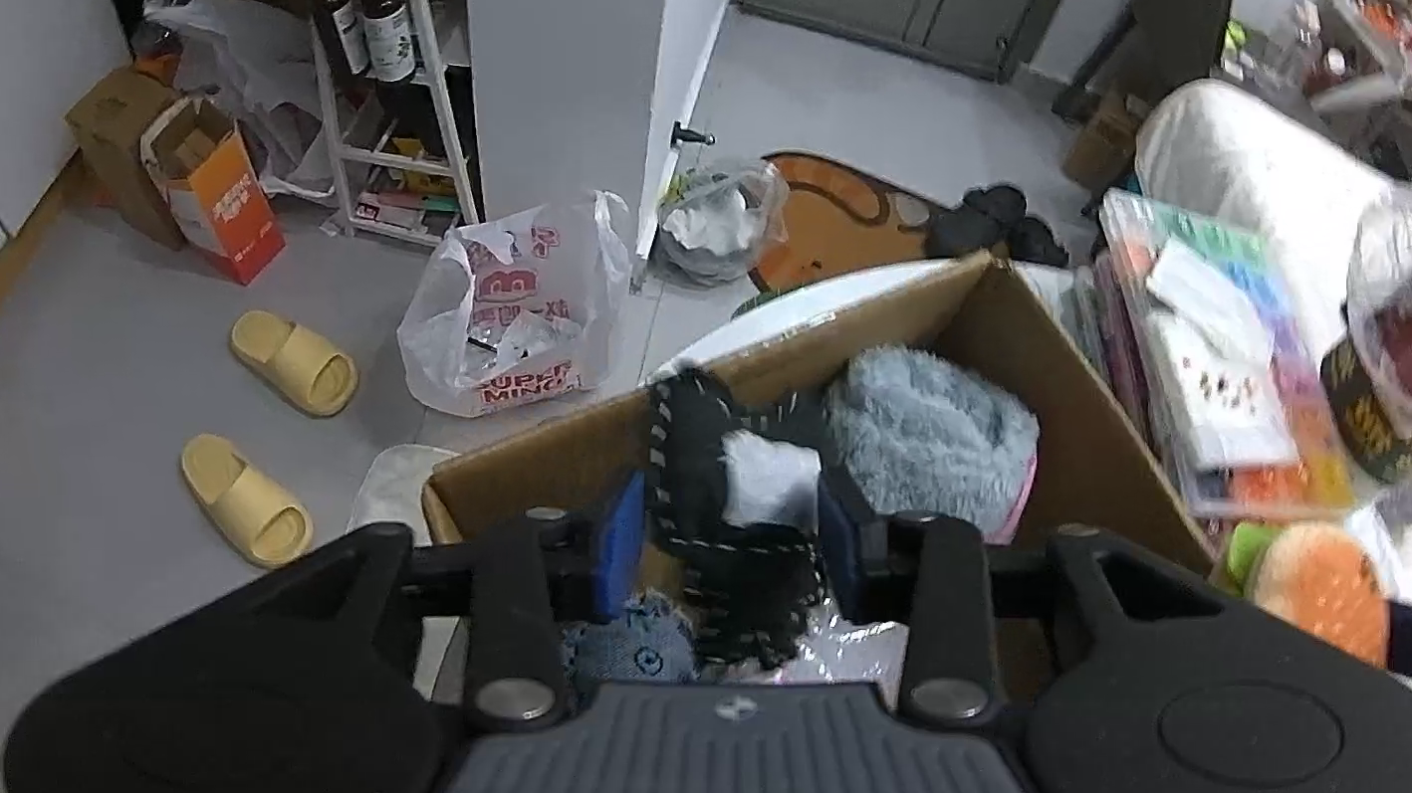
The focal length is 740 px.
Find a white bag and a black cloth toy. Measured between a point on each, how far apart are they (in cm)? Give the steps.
White bag: at (518, 329), depth ~ 90.1 cm
Black cloth toy: at (712, 489), depth ~ 14.9 cm
Difference across the image ~ 26.5 cm
Depth difference = 90.1 - 14.9 = 75.2 cm
Distance = sqrt(difference across the image**2 + depth difference**2) = sqrt(26.5**2 + 75.2**2) = 79.7 cm
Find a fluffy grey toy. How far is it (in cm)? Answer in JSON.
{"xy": [926, 439], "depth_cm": 21.5}
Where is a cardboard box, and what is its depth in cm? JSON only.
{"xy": [1059, 405], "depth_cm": 23.9}
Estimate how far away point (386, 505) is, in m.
0.898
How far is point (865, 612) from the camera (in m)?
0.102
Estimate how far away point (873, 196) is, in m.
1.422
